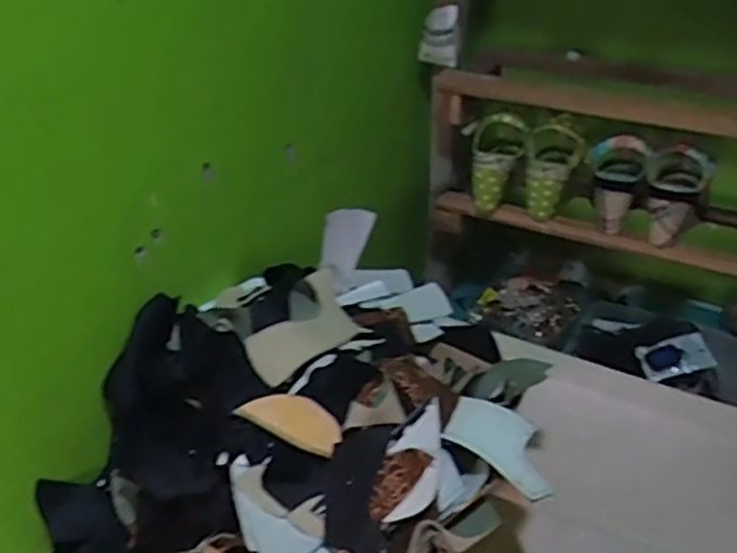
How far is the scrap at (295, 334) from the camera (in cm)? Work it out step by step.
Opposite edges: (246, 353), (336, 296)
True size ≈ 10.4 cm
Size in pixels = √((336 − 246)² + (353 − 296)²) = 107 px
Focal length ≈ 720 px
Distance = focal length × true size ÷ size in pixels = 720 × 10.4 ÷ 107 = 70.0 cm
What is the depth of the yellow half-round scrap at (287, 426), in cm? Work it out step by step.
Opposite edges: (238, 407), (331, 457)
True size ≈ 9.5 cm
Size in pixels = √((331 − 238)² + (457 − 407)²) = 106 px
Distance = focal length × true size ÷ size in pixels = 720 × 9.5 ÷ 106 = 64.5 cm
